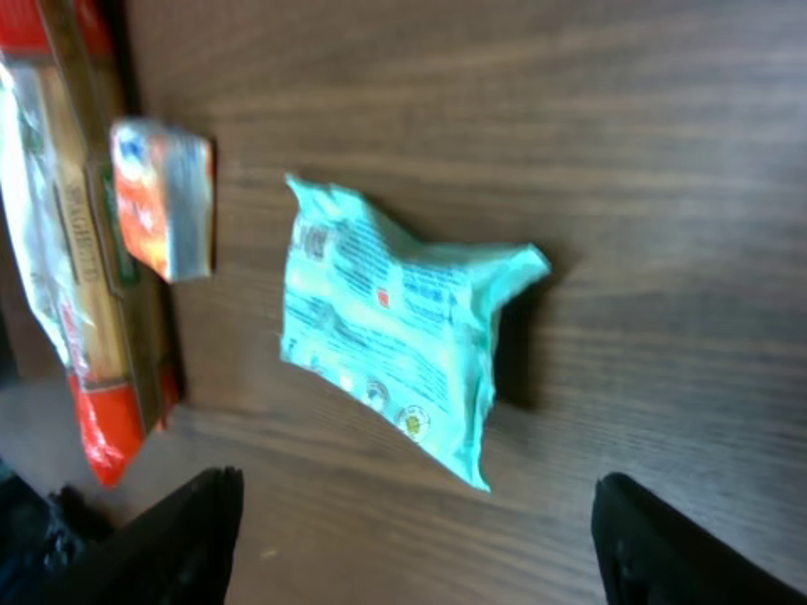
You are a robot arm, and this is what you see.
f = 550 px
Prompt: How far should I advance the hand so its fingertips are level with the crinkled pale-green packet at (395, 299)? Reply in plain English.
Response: It's 89 millimeters.

